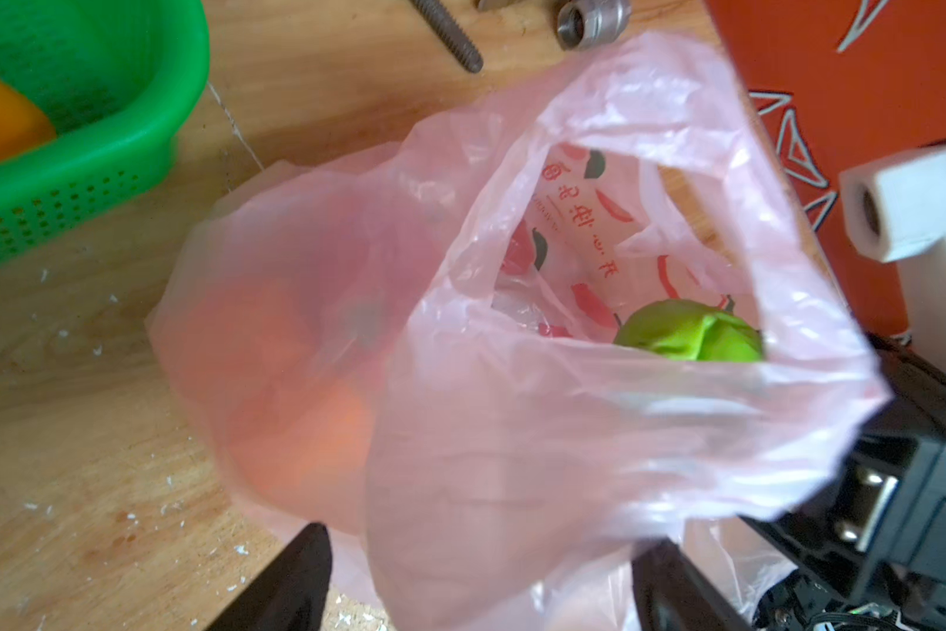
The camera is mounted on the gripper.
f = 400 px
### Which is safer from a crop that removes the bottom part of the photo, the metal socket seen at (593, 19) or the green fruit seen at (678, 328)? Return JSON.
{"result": "the metal socket"}

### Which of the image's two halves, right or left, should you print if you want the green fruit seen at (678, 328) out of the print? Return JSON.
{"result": "left"}

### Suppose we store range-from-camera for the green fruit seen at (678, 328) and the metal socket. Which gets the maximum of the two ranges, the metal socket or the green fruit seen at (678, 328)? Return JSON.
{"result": "the metal socket"}

